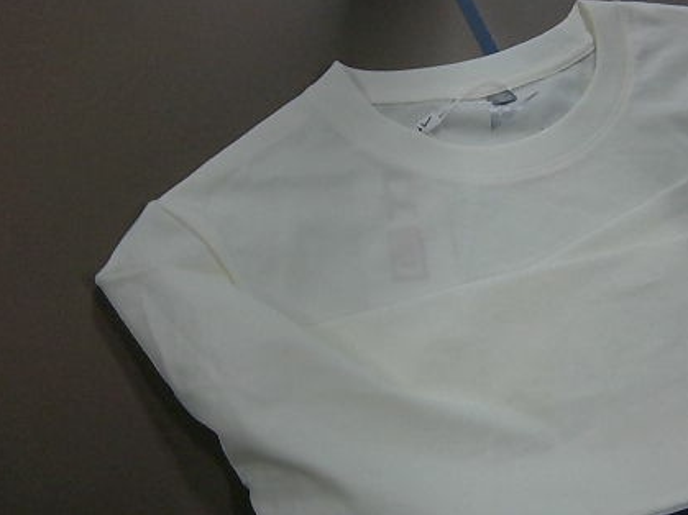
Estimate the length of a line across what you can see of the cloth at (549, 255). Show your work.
Real span ≈ 27.1 cm
Opposite edges: (455, 64), (674, 508)
Span in the image = √((674 − 455)² + (508 − 64)²) = 495 px
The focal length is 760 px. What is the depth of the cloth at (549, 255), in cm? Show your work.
Depth = focal length × real span ÷ span in the image = 760 × 27.1 ÷ 495 = 41.6 cm
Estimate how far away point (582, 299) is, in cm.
39.8
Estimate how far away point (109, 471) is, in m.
0.33
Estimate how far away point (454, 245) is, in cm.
40.2
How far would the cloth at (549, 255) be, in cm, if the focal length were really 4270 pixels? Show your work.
Depth = focal length × real span ÷ span in the image = 4270 × 27.1 ÷ 495 = 233.8 cm
